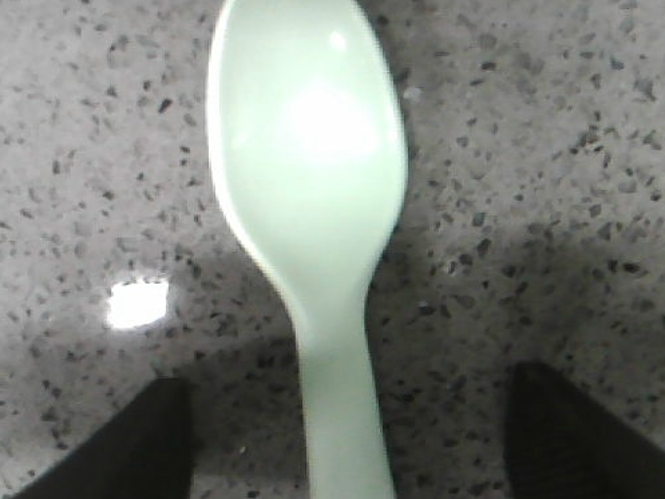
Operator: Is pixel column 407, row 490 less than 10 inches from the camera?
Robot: Yep
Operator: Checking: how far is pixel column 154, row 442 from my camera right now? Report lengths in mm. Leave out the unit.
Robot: 94
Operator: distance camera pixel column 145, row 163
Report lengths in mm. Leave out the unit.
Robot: 119
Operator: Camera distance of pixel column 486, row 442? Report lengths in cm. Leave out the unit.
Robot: 12.5
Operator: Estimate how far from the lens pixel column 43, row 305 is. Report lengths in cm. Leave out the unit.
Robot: 12.3
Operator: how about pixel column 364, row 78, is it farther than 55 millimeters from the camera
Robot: Yep
